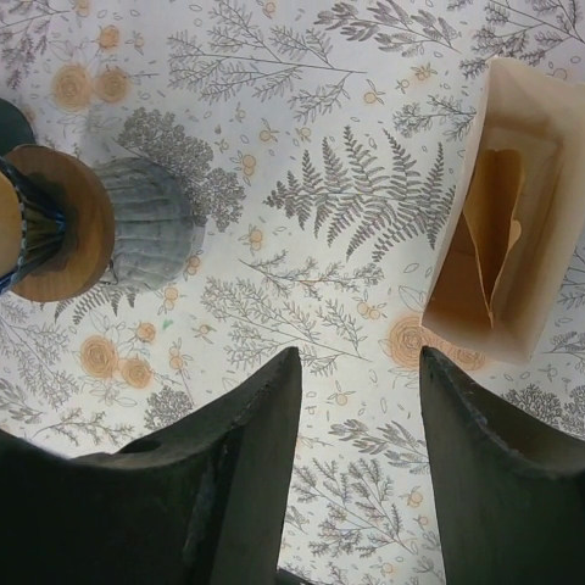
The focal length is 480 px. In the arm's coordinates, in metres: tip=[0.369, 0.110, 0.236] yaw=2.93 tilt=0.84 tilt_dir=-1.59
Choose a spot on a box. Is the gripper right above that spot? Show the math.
Box: at (538, 137)
Going straight down, the gripper lands at: (423, 307)
Error right in the picture ≈ 0.082 m
Error up in the picture ≈ 0.119 m
Picture right, in the arm's axes = (cos(yaw), sin(yaw)) = (cos(2.93), sin(2.93)) = (-0.978, 0.210)
Picture up, in the arm's axes = (-sin(yaw), cos(yaw)) = (-0.210, -0.978)
Move = error right * picture right + error up * picture up = 0.082 * (-0.978, 0.210) + 0.119 * (-0.210, -0.978) = (-0.105, -0.099) m
New position = tip + move = (0.369, 0.110) + (-0.105, -0.099) = (0.264, 0.011) m
Distance to move = sqrt((-0.105)^2 + (-0.099)^2) = 0.144 m
Lined up (within 0.02 m)? 0.144 >= 0.02, so no
